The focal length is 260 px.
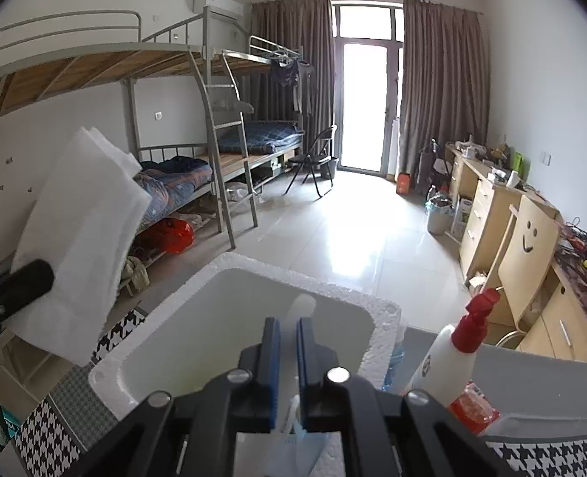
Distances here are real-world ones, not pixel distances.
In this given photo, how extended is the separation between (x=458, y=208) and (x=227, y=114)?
212.5cm

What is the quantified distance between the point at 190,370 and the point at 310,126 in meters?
3.63

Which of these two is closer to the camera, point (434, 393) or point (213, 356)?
point (434, 393)

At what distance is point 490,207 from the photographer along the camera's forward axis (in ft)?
4.15

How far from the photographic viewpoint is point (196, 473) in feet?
0.12

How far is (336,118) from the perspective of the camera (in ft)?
11.13

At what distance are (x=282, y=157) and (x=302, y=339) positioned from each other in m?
3.29

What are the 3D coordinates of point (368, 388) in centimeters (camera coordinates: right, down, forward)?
(2.4, 4.7, 7.1)

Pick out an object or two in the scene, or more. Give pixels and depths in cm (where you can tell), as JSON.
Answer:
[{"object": "light blue face mask", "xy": [295, 449]}, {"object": "houndstooth cloth", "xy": [46, 436]}, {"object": "red nozzle", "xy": [471, 333], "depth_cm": 15.8}, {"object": "open white foam box", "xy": [152, 330], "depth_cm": 16.5}]

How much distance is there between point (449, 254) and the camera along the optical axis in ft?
6.32

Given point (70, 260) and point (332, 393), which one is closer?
point (332, 393)

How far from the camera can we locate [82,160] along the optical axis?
0.309ft

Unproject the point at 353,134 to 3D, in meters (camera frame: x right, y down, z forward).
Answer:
(0.861, -1.500, 3.488)

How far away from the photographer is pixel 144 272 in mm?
1484

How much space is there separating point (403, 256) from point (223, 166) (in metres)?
1.70

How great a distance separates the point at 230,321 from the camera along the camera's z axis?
0.817ft

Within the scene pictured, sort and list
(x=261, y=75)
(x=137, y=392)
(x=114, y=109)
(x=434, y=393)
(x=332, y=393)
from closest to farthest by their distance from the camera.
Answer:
(x=332, y=393) < (x=137, y=392) < (x=434, y=393) < (x=114, y=109) < (x=261, y=75)

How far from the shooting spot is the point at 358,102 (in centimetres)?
323.8
